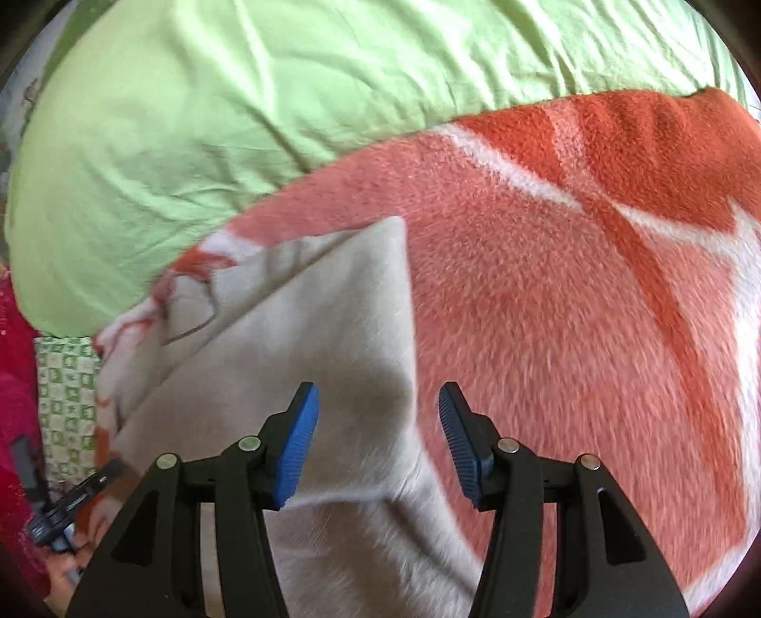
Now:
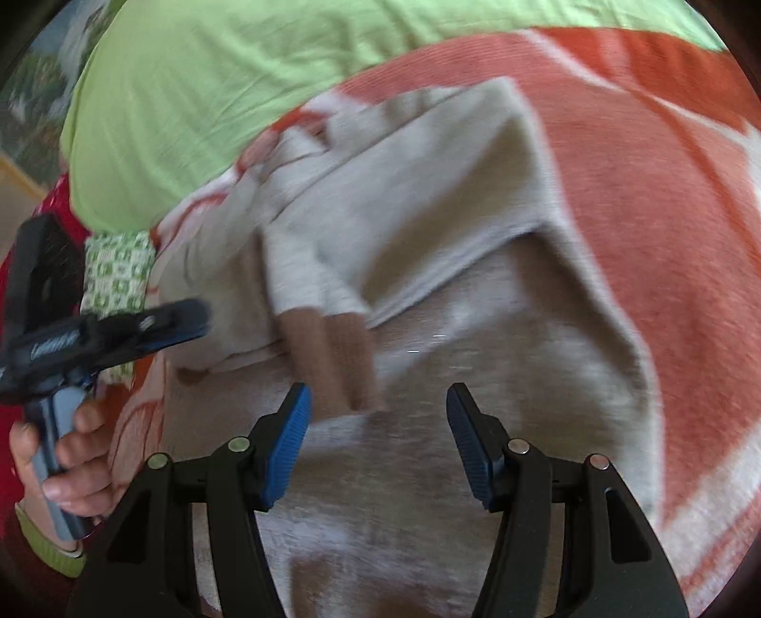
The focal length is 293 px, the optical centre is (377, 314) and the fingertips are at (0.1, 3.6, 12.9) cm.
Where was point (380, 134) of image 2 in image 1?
[256, 299]
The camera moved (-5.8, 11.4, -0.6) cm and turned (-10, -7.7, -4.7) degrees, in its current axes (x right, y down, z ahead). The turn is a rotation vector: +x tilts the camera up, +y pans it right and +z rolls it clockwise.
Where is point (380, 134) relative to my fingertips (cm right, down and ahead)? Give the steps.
Same point in image 1: (256, 299)
Lens distortion: too large to triangulate
Depth ≈ 24.5 cm
Right of the camera ≈ 0.2 cm
Down from the camera ≈ -17.4 cm
Offset = (right, down, depth) - fingertips = (0.2, -17.4, 24.5) - (0.1, 3.6, 12.9) = (0.1, -21.0, 11.6) cm
If I closed now, would that point be between the fingertips? no
